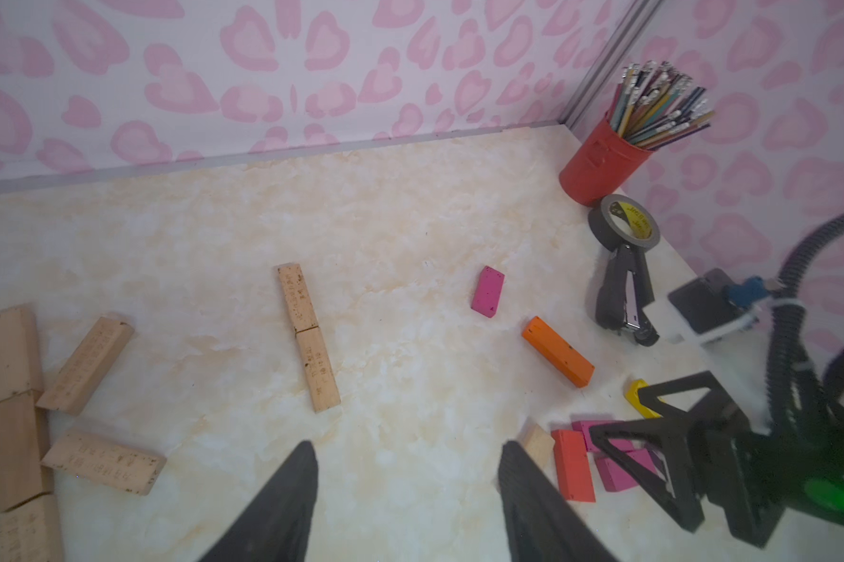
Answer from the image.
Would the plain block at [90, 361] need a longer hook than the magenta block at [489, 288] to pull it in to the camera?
No
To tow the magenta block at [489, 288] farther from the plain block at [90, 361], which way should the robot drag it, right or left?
Right
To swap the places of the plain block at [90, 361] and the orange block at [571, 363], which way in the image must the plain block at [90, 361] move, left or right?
Right
